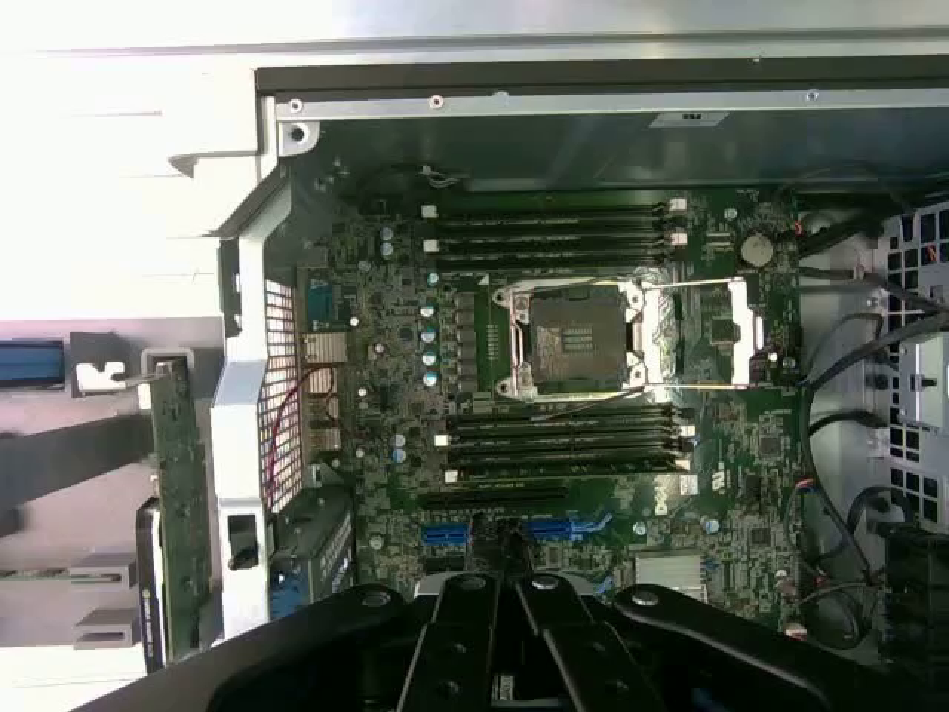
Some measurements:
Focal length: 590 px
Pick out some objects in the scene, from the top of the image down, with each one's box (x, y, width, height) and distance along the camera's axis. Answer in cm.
1. green computer motherboard: [298, 188, 503, 439]; 36.1 cm
2. black cable: [798, 211, 101, 47]; 37.5 cm
3. black cable: [799, 266, 150, 47]; 34.7 cm
4. black cable: [798, 312, 151, 271]; 30.4 cm
5. black cable: [808, 409, 80, 27]; 38.1 cm
6. black cable: [814, 485, 101, 79]; 37.1 cm
7. black cable: [802, 590, 70, 60]; 36.4 cm

